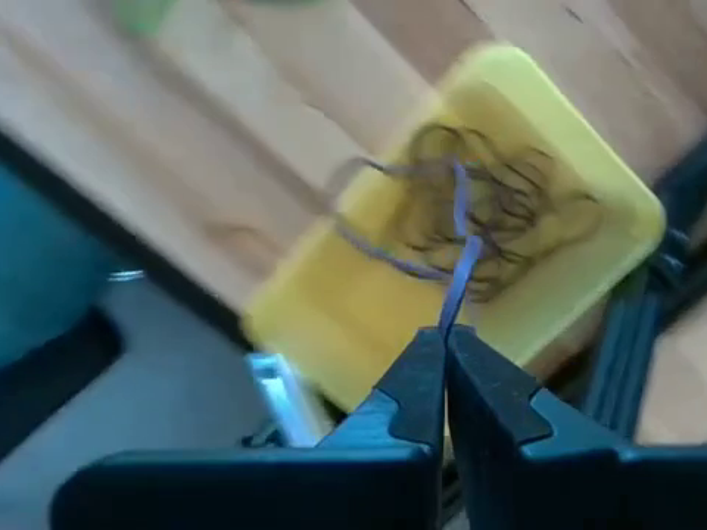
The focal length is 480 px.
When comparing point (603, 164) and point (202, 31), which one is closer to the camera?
point (603, 164)

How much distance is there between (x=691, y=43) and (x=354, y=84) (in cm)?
19.1

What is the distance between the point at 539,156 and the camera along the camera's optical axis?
0.888ft

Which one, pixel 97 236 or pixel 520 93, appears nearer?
pixel 520 93

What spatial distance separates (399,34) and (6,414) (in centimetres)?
61.7

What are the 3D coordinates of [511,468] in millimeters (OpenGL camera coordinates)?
(20, -26, -58)

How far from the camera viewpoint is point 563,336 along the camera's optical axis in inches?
12.06

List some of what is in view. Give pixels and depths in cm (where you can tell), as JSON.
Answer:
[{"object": "yellow basket", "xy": [570, 175], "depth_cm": 27.1}, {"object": "dark rubber band", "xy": [457, 280]}]

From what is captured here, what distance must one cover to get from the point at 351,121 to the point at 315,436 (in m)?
0.183

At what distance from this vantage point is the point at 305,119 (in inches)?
10.93

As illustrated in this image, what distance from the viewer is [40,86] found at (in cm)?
28.3

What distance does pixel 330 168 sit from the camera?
28.5cm

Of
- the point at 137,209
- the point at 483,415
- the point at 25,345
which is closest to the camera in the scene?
the point at 483,415

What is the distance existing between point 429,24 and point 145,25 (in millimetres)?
153

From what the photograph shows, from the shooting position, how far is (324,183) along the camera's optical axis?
288 mm

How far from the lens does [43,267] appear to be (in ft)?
1.488

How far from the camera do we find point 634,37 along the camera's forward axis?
24.9cm

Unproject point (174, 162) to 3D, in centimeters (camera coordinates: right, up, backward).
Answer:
(-10.3, 6.0, -29.1)
